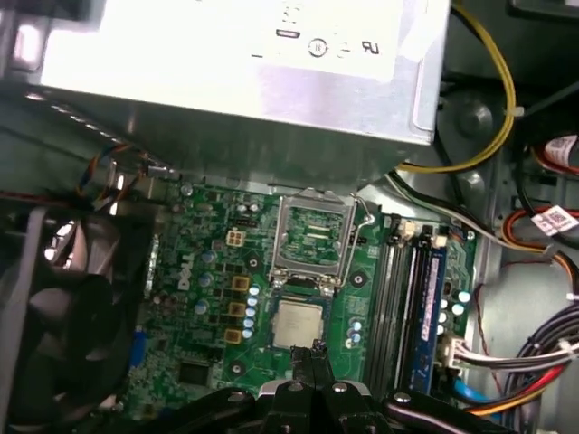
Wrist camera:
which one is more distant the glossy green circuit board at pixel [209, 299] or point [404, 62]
The glossy green circuit board at pixel [209, 299]
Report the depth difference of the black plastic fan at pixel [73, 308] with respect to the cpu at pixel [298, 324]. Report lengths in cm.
Around -10.5 cm
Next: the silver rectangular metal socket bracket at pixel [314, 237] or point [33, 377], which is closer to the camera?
Point [33, 377]
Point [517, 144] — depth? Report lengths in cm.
Around 25.5 cm
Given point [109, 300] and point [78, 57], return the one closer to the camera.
Point [78, 57]
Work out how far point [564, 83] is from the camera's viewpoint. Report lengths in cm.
Around 24.3 cm
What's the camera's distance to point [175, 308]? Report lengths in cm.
Around 25.5 cm
